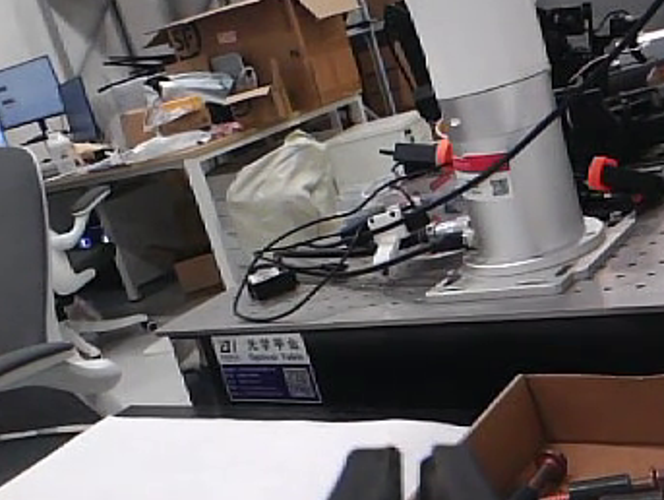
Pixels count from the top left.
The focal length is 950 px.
Of point (444, 97) and point (295, 80), the one sitting further away is point (295, 80).
Point (554, 493) appears at a camera distance of 1.7 feet.
The z-distance from the camera to point (90, 105) is 14.0 feet.
Measured from the camera, point (258, 10) is 12.5 feet away.
